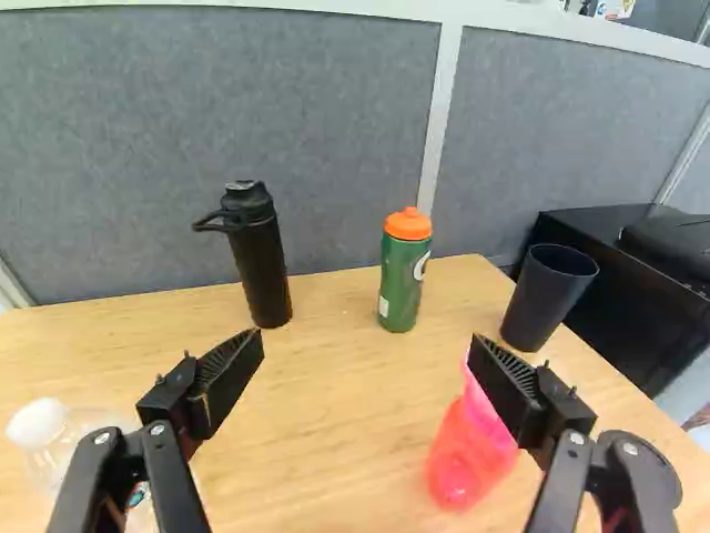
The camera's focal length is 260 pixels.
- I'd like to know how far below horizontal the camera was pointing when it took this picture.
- 33 degrees.
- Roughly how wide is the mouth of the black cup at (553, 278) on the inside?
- 3.4 inches.
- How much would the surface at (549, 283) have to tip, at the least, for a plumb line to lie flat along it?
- 8 degrees.
